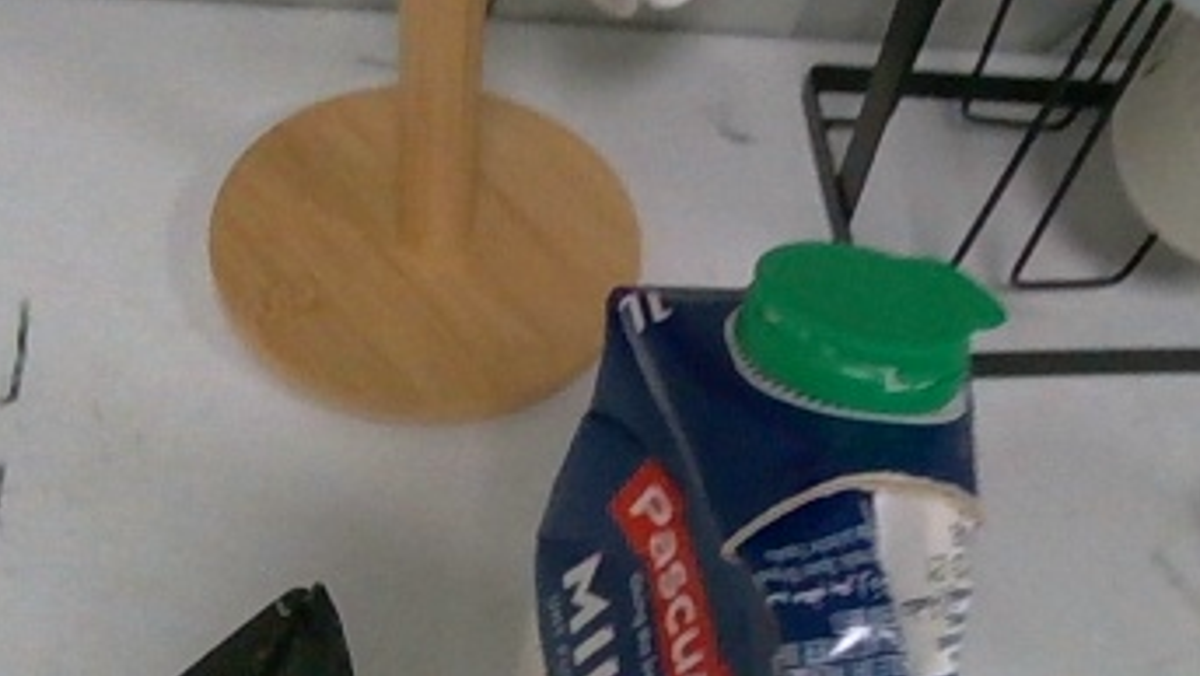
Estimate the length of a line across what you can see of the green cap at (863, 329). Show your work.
Actual size ≈ 2.9 cm
Edges: (745, 308), (968, 348)
Size in pixels = sqrt((968 - 745)^2 + (348 - 308)^2) = 227 px
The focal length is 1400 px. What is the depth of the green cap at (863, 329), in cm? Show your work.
Depth = focal length * actual size / size in pixels = 1400 * 2.9 / 227 = 17.9 cm
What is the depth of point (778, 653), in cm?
16.4
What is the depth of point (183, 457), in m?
0.372
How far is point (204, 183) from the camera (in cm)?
42.7
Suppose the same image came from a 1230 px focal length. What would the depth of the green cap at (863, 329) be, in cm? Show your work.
Depth = focal length * actual size / size in pixels = 1230 * 2.9 / 227 = 15.7 cm
